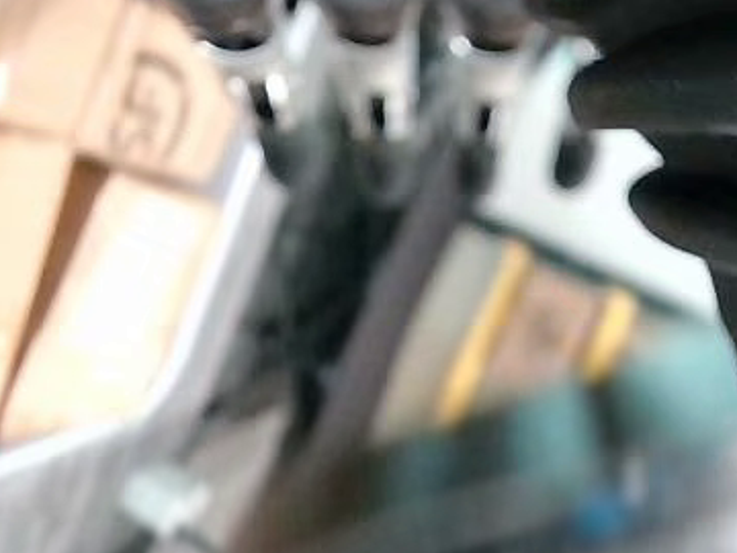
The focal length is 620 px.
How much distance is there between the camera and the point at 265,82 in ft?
0.49

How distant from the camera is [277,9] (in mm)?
127

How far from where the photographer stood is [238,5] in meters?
0.12

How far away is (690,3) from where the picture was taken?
0.06 meters

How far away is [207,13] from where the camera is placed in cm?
12.0

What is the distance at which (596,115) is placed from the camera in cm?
7.2
